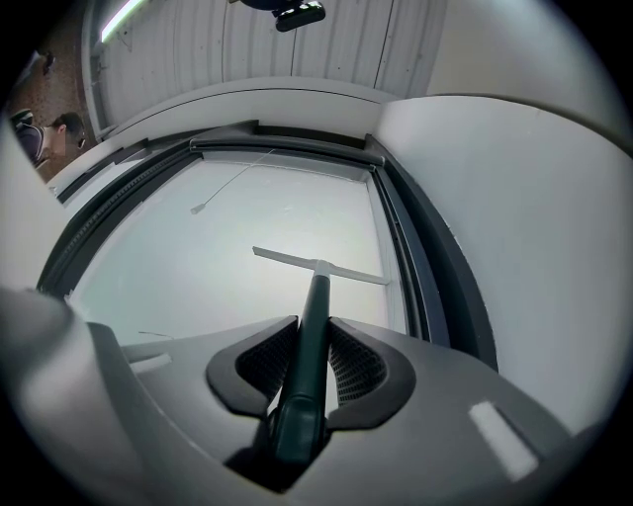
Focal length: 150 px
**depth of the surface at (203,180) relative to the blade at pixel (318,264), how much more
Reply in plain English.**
From the viewpoint, the surface at (203,180) is farther than the blade at pixel (318,264) by approximately 0.243 m.

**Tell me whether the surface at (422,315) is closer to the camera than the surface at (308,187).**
Yes

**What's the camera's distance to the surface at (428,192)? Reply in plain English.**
The surface at (428,192) is at a depth of 0.297 m.

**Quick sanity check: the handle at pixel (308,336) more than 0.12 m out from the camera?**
No

